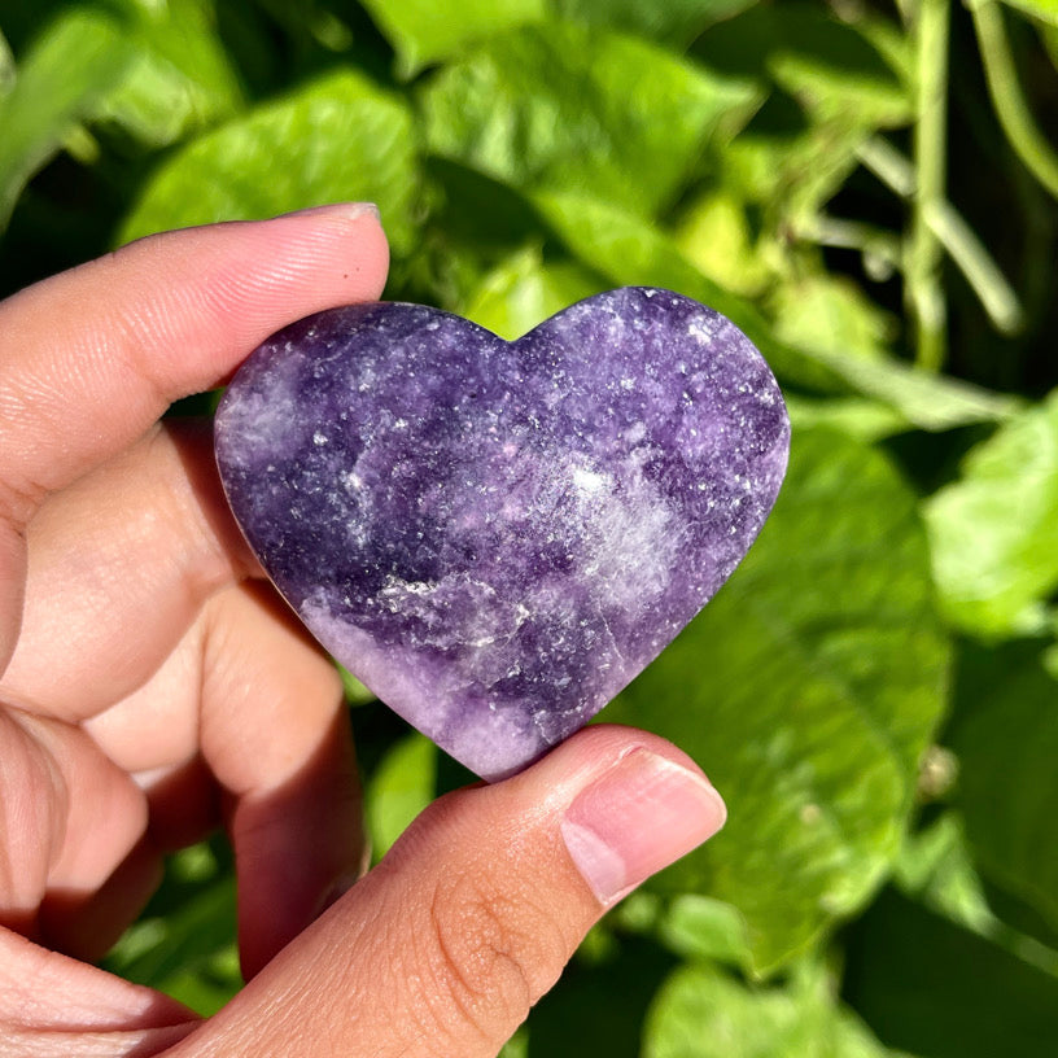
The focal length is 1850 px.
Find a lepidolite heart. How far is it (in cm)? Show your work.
Pixel: (501, 498)
Opposite edges: (244, 525), (785, 467)
Span in the image = √((785 − 244)² + (525 − 467)²) = 544 px
True span ≈ 5.8 cm
Depth = focal length × true span / span in the image = 1850 × 5.8 / 544 = 19.7 cm
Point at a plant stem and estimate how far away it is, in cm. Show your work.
Pixel: (947, 235)
Opposite edges: (861, 144), (1022, 326)
Span in the image = √((1022 − 861)² + (326 − 144)²) = 243 px
True span ≈ 4.2 cm
Depth = focal length × true span / span in the image = 1850 × 4.2 / 243 = 32.0 cm
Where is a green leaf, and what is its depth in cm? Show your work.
Pixel: (808, 699)
Opposite edges: (757, 971), (851, 442)
Span in the image = √((851 − 757)² + (971 − 442)²) = 537 px
True span ≈ 7.0 cm
Depth = focal length × true span / span in the image = 1850 × 7.0 / 537 = 24.1 cm
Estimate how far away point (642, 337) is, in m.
0.199
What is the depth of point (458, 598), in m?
0.196
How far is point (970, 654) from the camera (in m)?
0.283
